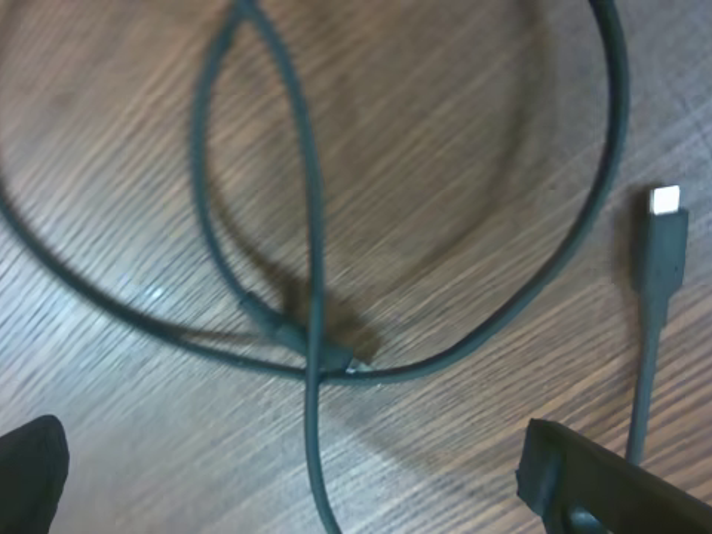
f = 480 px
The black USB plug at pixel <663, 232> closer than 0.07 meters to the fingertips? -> no
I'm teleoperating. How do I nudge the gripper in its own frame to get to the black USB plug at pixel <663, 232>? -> 0.098 meters to the right; 0.026 meters up; 0.050 meters forward
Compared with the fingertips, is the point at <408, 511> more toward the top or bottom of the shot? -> bottom
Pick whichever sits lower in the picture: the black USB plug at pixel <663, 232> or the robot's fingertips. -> the robot's fingertips
